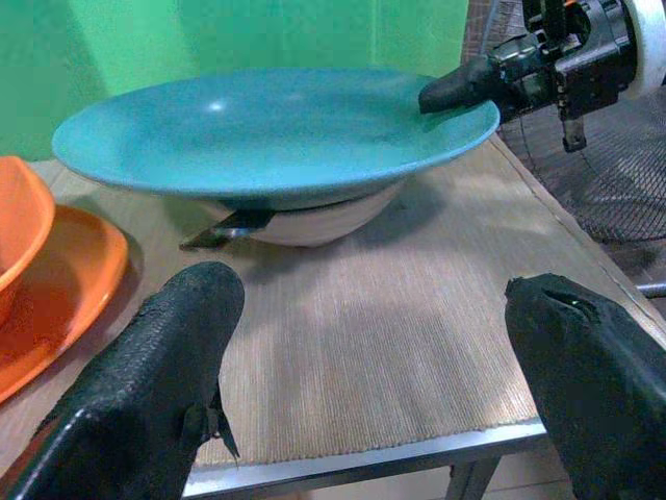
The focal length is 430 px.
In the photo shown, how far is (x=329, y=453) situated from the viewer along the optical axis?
0.177m

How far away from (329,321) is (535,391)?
0.487 ft

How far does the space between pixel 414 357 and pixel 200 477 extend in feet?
0.353

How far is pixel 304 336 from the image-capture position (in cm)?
22.0

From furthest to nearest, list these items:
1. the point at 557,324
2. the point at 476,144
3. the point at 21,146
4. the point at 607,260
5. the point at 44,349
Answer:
1. the point at 21,146
2. the point at 607,260
3. the point at 44,349
4. the point at 476,144
5. the point at 557,324

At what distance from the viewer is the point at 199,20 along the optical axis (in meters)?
0.340

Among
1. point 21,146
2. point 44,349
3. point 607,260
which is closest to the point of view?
point 44,349

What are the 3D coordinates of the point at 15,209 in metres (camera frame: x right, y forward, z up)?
(-0.185, 0.244, 0.023)

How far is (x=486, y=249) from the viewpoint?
10.45 inches

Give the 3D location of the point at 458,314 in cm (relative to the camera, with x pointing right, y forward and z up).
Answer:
(6.5, 22.7, -3.4)

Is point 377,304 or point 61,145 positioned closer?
point 61,145

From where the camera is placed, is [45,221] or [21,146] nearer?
[45,221]

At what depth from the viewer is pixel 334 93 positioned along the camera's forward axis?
312 millimetres

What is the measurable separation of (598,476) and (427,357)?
5.58 inches

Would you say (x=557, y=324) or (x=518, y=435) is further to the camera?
(x=518, y=435)

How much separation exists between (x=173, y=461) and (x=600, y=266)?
0.858 feet

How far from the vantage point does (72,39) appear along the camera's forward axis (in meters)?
0.335

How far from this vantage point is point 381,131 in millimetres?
287

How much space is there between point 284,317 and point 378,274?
2.40 inches

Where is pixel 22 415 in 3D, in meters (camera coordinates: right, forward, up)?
(-0.145, 0.196, -0.077)

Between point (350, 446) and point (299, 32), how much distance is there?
1.051 ft

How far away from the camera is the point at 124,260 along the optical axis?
0.250m

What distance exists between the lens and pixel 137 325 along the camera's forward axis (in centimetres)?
7.0
